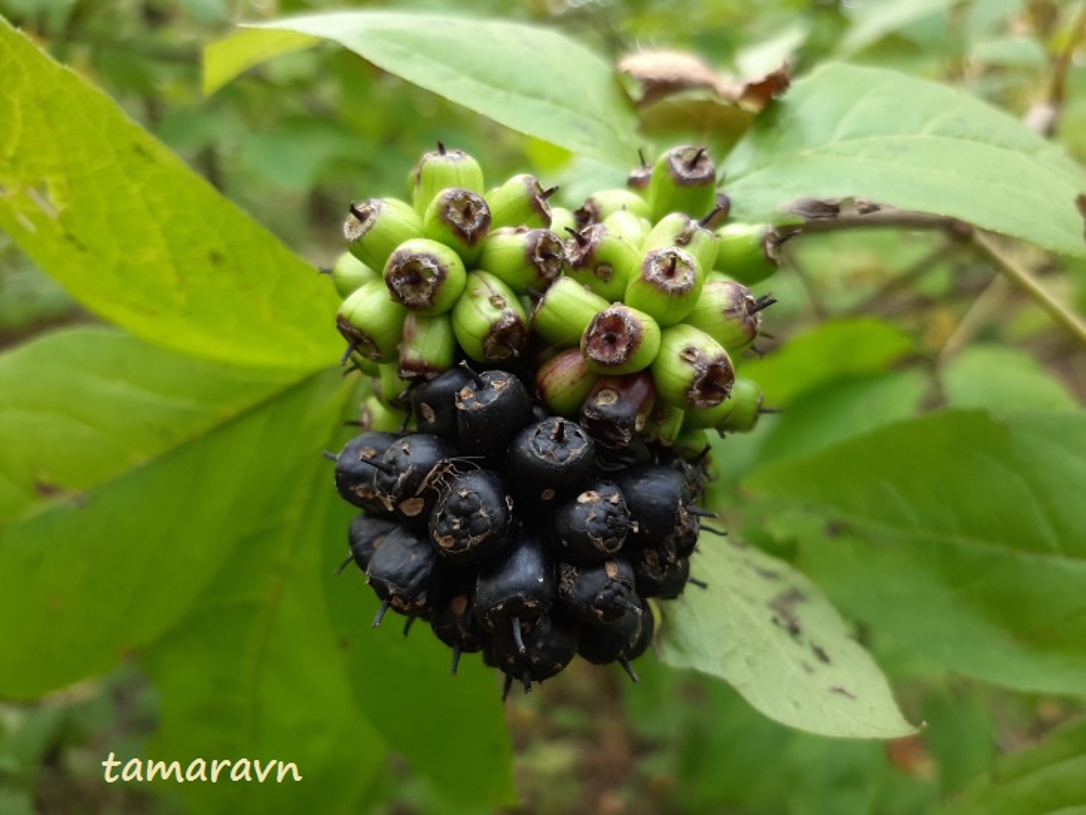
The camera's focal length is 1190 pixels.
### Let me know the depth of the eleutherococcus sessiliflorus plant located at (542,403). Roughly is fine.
Roughly 12 centimetres.

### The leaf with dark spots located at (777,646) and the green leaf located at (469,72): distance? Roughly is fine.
Roughly 8 centimetres.

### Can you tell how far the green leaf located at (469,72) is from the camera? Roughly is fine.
Roughly 14 centimetres.

